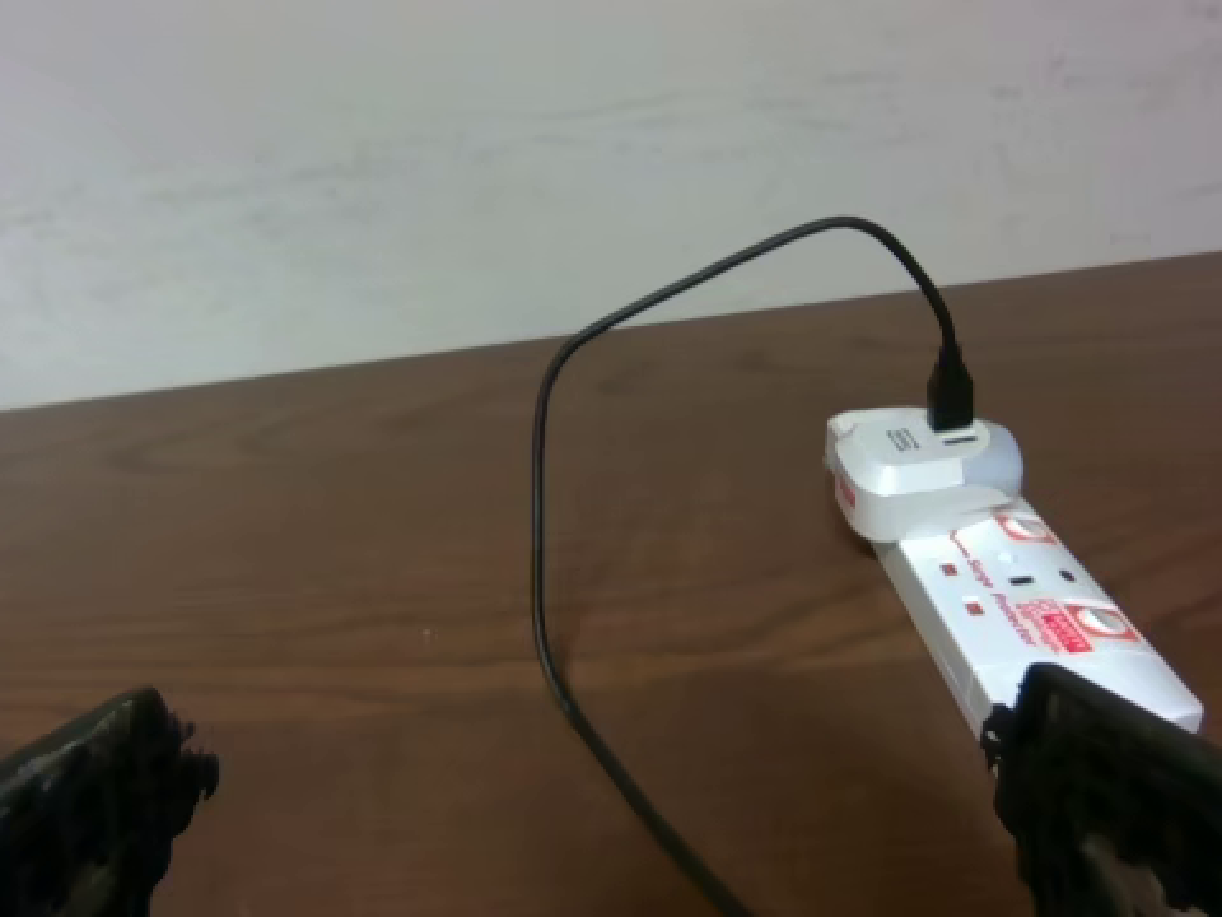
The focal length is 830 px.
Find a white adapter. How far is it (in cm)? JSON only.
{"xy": [922, 480], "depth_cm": 31.9}
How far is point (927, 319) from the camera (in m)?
0.55
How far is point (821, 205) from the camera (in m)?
0.57
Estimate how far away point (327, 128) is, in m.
0.55
